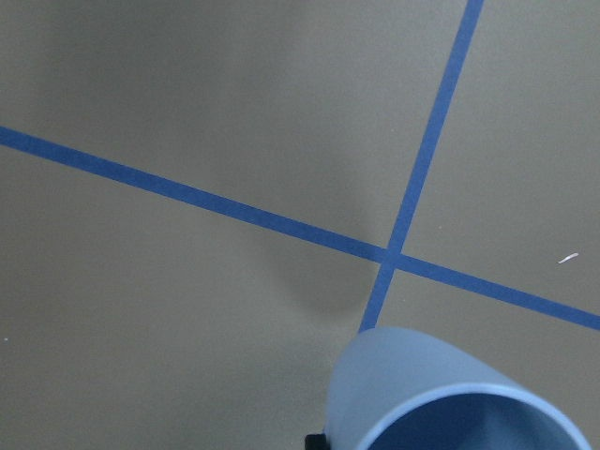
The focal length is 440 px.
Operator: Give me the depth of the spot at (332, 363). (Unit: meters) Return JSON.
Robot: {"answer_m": 0.29}
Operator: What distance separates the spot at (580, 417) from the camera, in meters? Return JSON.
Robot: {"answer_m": 0.31}
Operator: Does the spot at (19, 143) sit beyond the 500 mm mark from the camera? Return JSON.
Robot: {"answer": false}
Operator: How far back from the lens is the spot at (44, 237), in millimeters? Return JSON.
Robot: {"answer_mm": 252}
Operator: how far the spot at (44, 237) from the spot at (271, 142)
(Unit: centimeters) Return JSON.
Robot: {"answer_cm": 14}
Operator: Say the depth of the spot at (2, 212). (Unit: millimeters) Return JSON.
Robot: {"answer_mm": 248}
